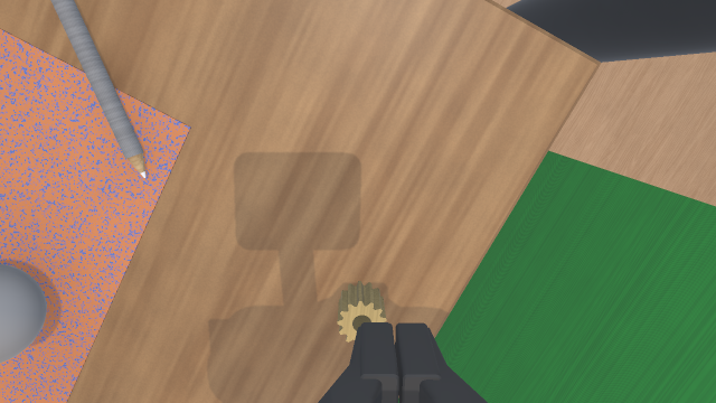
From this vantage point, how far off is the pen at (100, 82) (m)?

About 0.192 meters

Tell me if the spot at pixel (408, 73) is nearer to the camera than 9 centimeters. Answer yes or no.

No

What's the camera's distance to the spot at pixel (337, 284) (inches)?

About 8.8 inches

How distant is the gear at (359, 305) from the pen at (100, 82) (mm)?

About 140 millimeters

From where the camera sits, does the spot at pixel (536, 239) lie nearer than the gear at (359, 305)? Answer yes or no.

No

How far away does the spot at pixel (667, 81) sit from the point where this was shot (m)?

About 0.949 meters

